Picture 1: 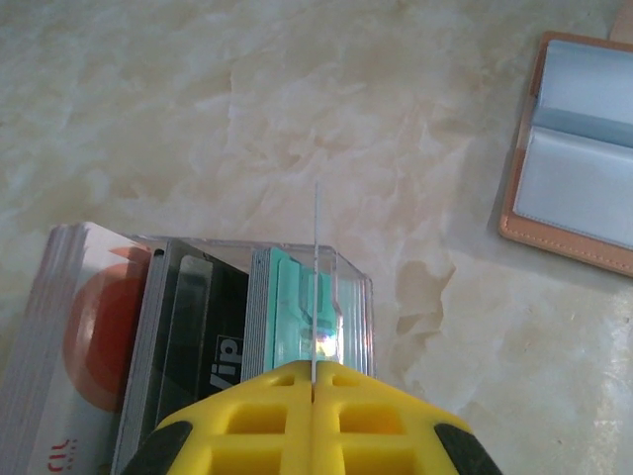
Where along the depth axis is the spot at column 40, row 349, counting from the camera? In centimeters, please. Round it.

12 cm

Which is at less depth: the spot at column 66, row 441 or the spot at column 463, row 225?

The spot at column 66, row 441

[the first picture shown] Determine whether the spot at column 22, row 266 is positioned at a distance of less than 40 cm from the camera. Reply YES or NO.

YES

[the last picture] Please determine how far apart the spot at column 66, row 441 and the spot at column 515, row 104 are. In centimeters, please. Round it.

28 cm

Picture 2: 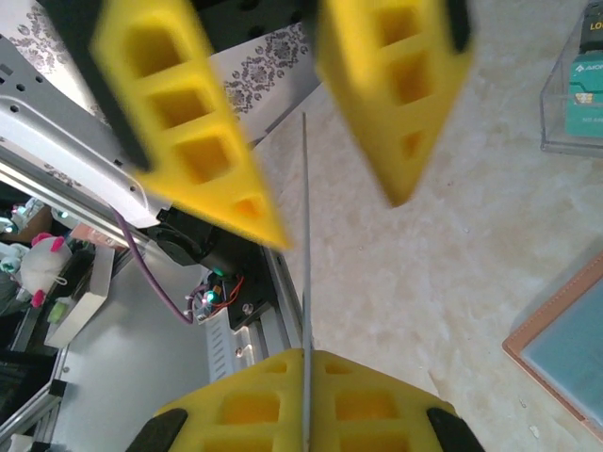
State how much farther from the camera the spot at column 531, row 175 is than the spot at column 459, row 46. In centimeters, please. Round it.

22 cm

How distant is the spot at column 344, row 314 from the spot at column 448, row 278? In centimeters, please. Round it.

10 cm

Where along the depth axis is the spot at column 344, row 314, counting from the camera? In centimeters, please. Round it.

35 cm

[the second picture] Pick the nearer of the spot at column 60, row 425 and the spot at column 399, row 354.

The spot at column 399, row 354

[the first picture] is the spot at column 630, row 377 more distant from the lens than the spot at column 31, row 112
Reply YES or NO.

NO

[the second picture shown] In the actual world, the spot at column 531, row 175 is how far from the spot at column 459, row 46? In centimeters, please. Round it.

27 cm

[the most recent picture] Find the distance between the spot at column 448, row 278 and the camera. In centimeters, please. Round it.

30 cm

